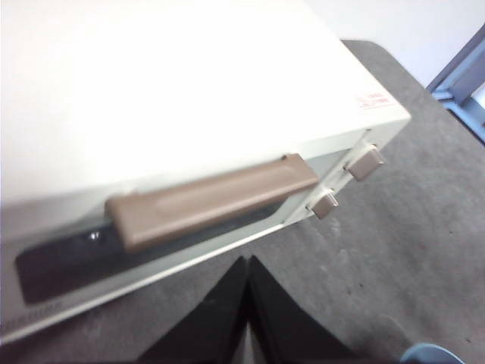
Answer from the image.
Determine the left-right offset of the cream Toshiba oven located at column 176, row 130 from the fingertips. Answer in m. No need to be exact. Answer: 0.04 m to the left.
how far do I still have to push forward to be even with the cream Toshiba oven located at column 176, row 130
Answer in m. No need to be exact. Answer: ~0.09 m.
